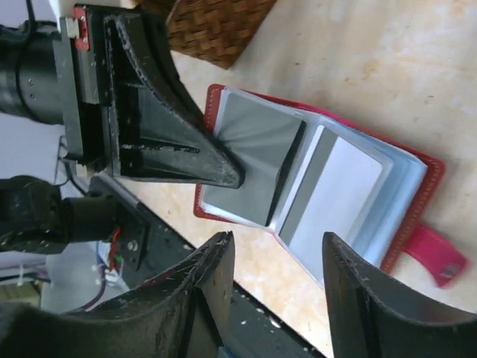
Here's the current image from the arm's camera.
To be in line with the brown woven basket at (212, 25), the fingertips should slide fifty-six millimetres left.
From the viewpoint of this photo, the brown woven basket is two hundred eighty millimetres away.
